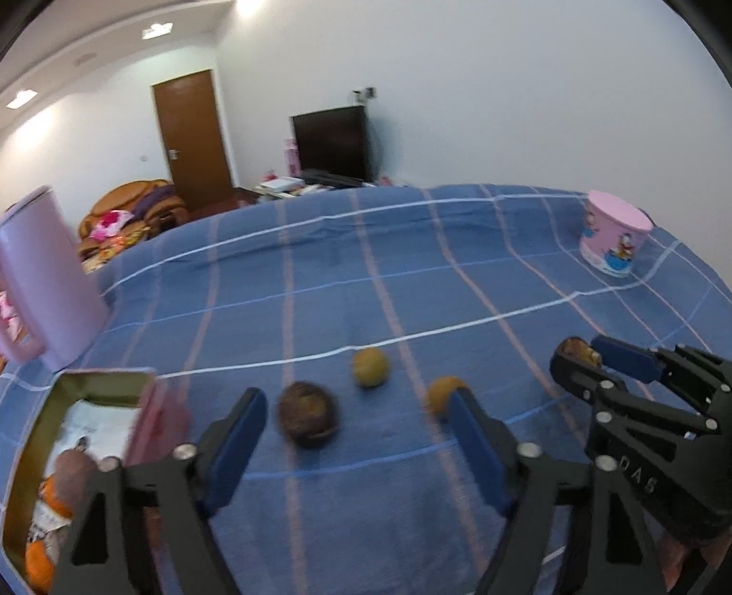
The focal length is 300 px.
| sensor-to-point column 403, row 120 distance | 4 feet |
| d(point column 491, row 309, point column 322, row 73) | 7 feet |
| point column 283, row 183 distance from viewpoint | 6 feet |
| point column 322, row 73 distance from viewpoint | 5 feet |
| point column 347, row 96 depth (from camera) | 5 feet |
| straight-line distance point column 283, row 183 to point column 403, row 120 | 3 feet |
